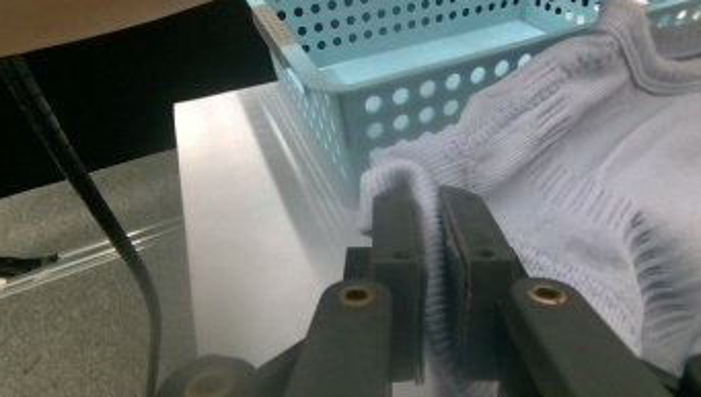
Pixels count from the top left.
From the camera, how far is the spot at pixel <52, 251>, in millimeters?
about 1293 millimeters
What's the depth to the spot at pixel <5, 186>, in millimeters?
about 1306 millimeters
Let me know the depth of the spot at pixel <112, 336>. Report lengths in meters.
about 1.061 meters
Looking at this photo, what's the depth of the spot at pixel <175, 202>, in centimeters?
about 138.8 centimeters
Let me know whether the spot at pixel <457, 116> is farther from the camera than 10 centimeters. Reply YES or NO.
YES
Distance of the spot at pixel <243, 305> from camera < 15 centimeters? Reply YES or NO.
NO
